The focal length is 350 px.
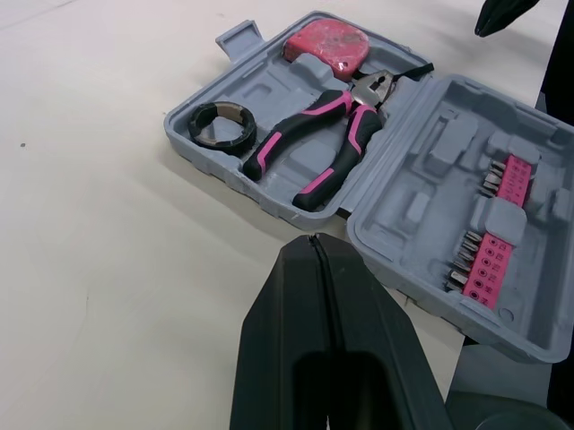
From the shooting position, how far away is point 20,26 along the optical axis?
0.287m

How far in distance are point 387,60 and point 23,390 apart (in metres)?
0.324

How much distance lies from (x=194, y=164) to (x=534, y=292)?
0.208 meters

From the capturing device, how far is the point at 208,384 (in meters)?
0.155

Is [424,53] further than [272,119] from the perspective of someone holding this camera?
Yes

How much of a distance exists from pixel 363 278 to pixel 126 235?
0.518ft

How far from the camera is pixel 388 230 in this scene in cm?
19.9

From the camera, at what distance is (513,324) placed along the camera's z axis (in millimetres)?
176

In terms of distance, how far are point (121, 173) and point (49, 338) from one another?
0.099m

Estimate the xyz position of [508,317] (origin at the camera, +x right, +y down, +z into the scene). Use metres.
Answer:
(0.116, 0.052, 0.178)

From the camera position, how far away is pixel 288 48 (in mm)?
282

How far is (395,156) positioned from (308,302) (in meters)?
0.181

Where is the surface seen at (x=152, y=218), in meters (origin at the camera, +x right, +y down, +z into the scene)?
(-0.074, 0.001, 0.199)

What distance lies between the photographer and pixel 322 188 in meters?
0.200

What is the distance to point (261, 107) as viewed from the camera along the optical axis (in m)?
0.246

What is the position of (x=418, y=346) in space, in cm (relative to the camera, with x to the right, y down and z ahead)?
(2.4, 2.3, 6.1)

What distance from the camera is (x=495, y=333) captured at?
0.158m

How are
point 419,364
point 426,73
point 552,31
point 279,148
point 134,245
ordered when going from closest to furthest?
point 419,364 < point 134,245 < point 279,148 < point 426,73 < point 552,31

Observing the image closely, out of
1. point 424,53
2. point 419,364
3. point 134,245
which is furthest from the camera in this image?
point 424,53

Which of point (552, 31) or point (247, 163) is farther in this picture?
point (552, 31)

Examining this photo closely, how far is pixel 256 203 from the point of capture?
0.695ft

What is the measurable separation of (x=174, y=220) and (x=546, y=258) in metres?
0.217

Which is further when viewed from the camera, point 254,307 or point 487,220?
point 487,220
